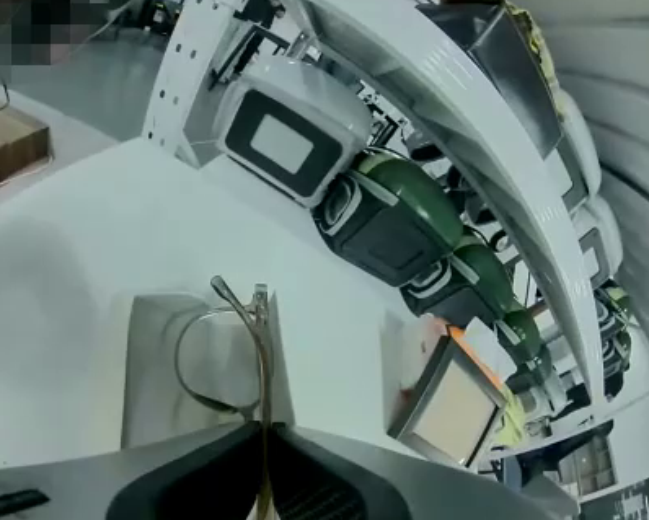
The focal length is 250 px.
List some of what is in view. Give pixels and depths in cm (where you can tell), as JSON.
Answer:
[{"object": "glasses", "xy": [263, 372]}, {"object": "grey case", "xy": [152, 378], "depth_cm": 10.6}]

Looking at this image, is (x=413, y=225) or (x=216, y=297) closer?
(x=216, y=297)

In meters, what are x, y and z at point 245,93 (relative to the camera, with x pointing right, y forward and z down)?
(-0.143, 0.439, -0.340)

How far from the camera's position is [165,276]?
155mm

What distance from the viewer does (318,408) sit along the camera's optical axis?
169 millimetres

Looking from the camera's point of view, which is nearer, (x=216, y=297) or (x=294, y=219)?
(x=216, y=297)

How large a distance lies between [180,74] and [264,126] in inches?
10.17

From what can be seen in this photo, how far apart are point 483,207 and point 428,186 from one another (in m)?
0.56

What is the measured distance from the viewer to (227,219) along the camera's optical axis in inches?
9.48

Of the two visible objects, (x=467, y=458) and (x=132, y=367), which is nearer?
(x=132, y=367)

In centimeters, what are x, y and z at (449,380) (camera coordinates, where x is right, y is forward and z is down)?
(12.7, 22.0, 11.3)

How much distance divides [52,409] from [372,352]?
0.885ft

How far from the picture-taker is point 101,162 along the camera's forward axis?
0.18m

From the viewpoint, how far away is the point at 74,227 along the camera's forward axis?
0.12 meters

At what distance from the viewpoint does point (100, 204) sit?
0.15 metres

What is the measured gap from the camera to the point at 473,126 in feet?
0.82

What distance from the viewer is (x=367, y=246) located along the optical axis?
0.55m

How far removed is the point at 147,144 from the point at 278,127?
0.29 meters
